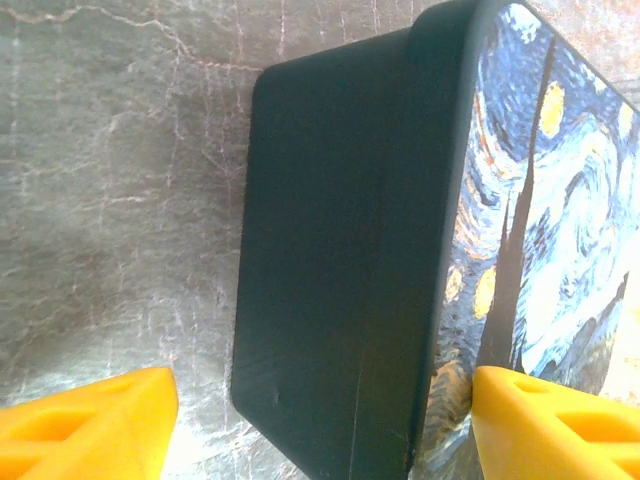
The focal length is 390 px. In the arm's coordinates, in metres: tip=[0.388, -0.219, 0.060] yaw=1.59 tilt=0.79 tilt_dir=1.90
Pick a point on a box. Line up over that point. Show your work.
Box: at (340, 251)
Where the gripper would land: (320, 386)
Error right in the image ≈ 0.008 m
Error up in the image ≈ 0.032 m
Image right, in the arm's axes = (cos(yaw), sin(yaw)) = (cos(1.59), sin(1.59)) = (-0.019, 1.000)
Image up, in the arm's axes = (-sin(yaw), cos(yaw)) = (-1.000, -0.019)
Move = error right × image right + error up × image up = 0.008 × (-0.019, 1.000) + 0.032 × (-1.000, -0.019) = (-0.032, 0.007) m
Goal = tip + move = (0.388, -0.219) + (-0.032, 0.007) = (0.356, -0.212) m
Length of the move = √((-0.032)² + 0.007²) = 0.033 m
Lined up before moving (within 0.02 m)? 0.033 ≥ 0.02, so no
